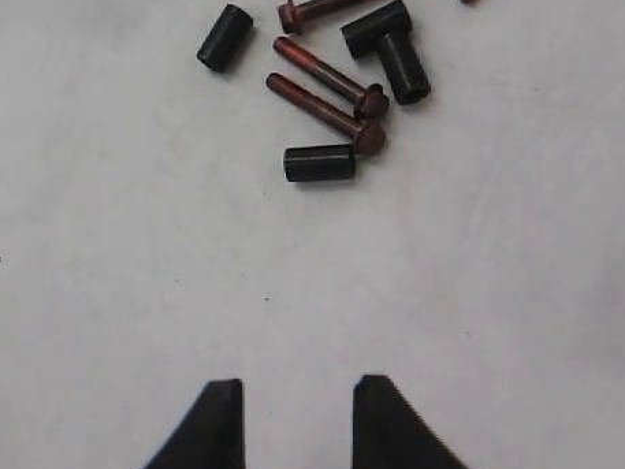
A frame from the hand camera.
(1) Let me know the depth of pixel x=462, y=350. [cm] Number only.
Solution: 31
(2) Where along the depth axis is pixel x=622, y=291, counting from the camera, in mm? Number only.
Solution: 303
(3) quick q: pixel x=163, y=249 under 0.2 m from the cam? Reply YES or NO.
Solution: NO
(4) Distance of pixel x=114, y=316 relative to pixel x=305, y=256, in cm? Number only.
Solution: 11
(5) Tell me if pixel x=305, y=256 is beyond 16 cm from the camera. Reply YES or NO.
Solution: YES
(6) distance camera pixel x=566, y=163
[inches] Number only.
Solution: 13
